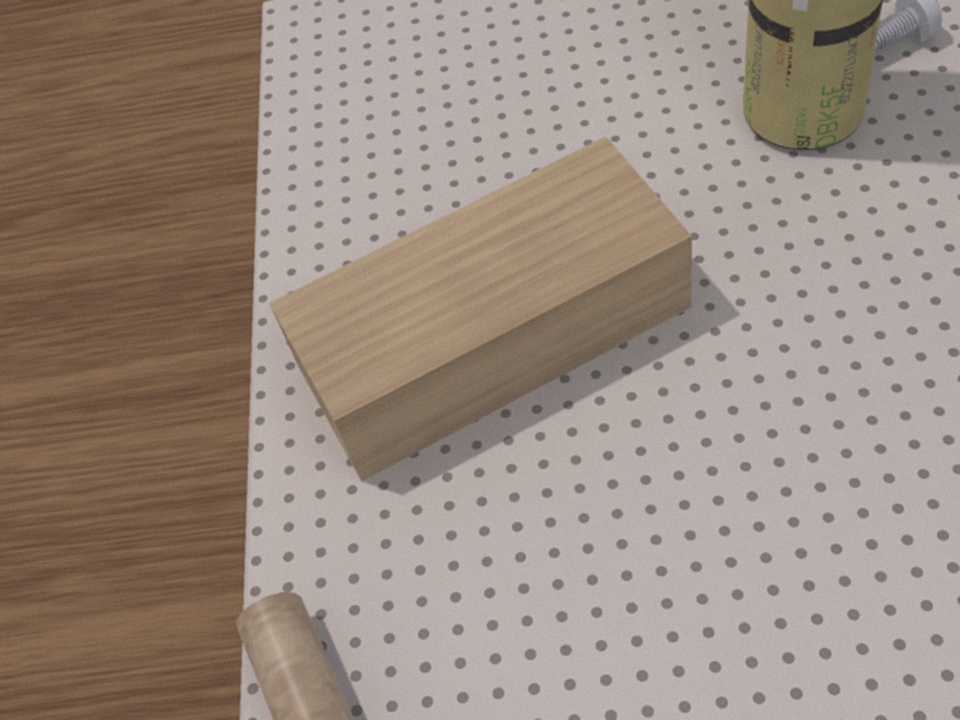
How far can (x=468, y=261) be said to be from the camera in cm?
48.7

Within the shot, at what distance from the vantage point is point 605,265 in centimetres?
47.7

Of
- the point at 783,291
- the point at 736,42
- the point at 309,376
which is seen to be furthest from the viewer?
the point at 736,42

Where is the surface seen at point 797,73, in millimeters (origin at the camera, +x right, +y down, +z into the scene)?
(129, -117, 515)

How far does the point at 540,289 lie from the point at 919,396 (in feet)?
0.492

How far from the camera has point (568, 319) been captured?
0.480 meters

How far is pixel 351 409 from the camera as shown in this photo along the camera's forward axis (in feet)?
1.497

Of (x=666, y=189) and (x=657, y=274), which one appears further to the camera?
(x=666, y=189)

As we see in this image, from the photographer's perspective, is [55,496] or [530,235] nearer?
[530,235]

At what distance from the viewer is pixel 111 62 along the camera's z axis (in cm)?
175.6

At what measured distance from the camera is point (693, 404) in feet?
1.613

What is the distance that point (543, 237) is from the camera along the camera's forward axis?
1.603 feet

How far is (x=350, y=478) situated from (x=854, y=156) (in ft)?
0.849

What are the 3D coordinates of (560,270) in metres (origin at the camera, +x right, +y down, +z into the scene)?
(0.031, -0.034, 0.478)

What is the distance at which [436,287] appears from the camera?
1.581 ft

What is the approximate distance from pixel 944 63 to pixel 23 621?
3.499 ft

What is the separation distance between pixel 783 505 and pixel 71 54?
1560mm
